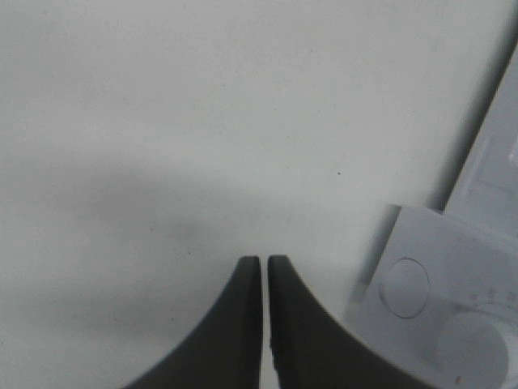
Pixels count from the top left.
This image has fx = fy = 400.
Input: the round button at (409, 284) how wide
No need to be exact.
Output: 3cm
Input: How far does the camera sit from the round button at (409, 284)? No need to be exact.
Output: 23cm
